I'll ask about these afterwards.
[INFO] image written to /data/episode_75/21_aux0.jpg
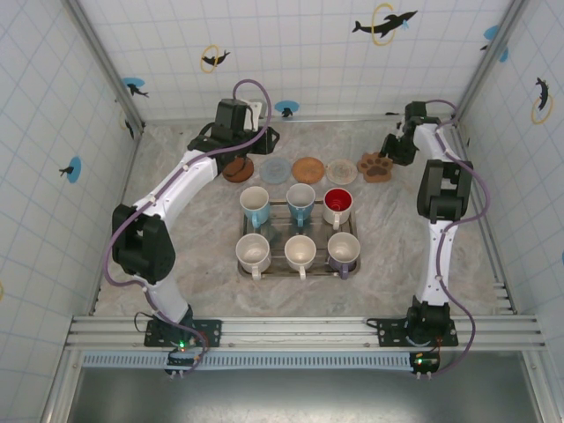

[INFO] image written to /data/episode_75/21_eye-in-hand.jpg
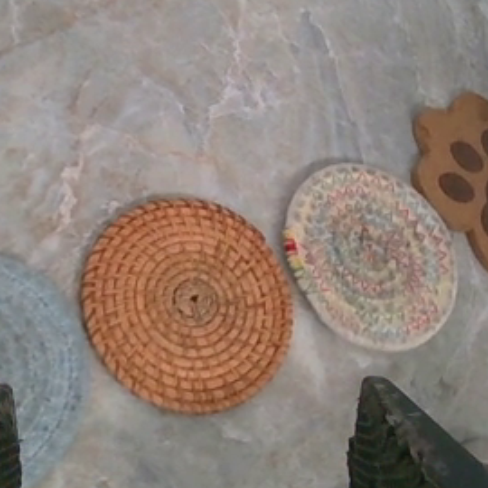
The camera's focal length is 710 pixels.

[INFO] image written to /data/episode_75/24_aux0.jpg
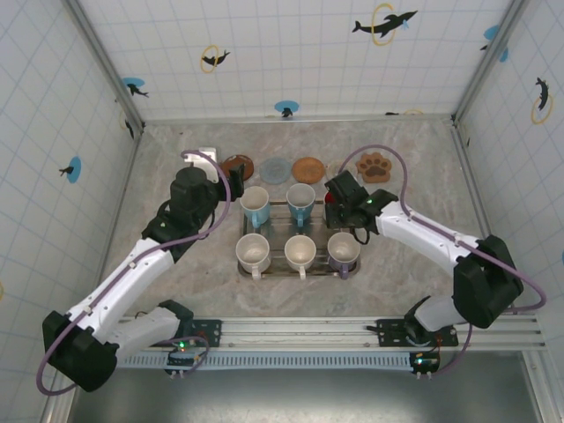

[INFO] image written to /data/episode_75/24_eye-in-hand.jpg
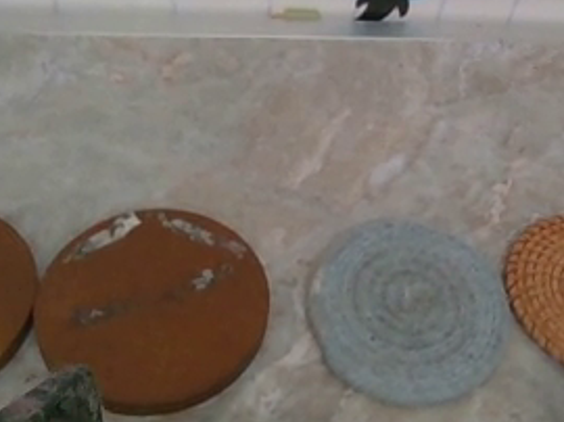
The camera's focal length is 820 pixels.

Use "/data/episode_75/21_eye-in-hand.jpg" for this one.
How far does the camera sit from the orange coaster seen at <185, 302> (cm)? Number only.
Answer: 34.5
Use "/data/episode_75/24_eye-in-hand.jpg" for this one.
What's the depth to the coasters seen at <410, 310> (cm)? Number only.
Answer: 42.1
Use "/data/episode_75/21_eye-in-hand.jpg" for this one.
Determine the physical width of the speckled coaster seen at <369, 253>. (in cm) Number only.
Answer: 10.6
